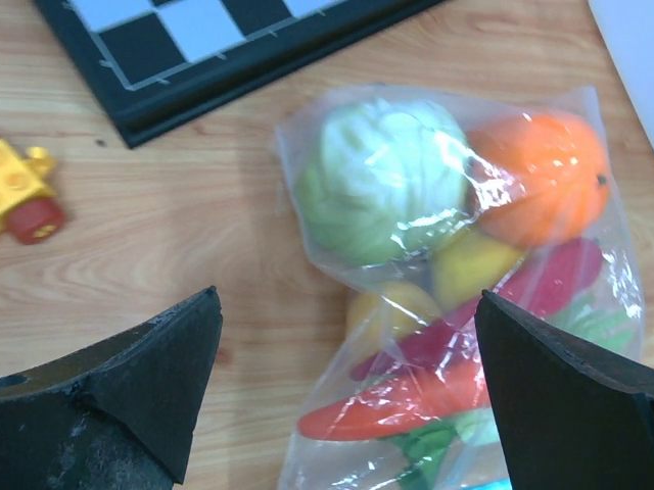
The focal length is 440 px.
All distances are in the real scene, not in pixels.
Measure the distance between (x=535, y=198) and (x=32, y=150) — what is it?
25.7cm

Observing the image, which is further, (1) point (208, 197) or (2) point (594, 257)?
(1) point (208, 197)

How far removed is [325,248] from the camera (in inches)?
9.31

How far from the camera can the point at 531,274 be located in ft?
0.734

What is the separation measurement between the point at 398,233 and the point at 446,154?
4.5 cm

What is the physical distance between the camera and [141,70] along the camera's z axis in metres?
0.244

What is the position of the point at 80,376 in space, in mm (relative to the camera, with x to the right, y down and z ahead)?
(-43, 23, 79)

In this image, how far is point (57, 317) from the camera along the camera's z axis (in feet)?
0.818

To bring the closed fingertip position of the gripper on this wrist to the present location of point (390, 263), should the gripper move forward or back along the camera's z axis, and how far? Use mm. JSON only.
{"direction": "forward", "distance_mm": 79}

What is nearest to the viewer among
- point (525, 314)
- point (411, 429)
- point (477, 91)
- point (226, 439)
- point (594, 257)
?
point (525, 314)

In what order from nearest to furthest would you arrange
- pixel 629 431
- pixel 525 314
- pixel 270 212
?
1. pixel 629 431
2. pixel 525 314
3. pixel 270 212

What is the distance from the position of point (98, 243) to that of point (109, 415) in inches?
7.97

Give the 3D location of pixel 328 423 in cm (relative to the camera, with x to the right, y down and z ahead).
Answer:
(0.1, 8.5, 20.9)

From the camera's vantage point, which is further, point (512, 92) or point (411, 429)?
point (512, 92)

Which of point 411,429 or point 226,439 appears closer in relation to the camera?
point 411,429

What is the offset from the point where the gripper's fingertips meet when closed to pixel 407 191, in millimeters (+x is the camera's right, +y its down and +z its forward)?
(31, -44, 58)

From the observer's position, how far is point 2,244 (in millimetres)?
248

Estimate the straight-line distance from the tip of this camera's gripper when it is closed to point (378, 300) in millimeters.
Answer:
81

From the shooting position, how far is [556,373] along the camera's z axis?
0.294 ft

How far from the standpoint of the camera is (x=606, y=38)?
381 millimetres

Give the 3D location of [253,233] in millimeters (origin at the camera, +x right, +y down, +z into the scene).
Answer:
(-45, -7, 282)

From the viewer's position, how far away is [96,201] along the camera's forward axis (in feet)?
0.864

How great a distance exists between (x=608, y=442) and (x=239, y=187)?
0.247m

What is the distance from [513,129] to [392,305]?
110 millimetres

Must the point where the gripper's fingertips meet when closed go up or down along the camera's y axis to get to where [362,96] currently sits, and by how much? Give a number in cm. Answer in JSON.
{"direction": "up", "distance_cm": 9.5}

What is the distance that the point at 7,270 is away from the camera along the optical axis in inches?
9.73

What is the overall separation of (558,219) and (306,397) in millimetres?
178
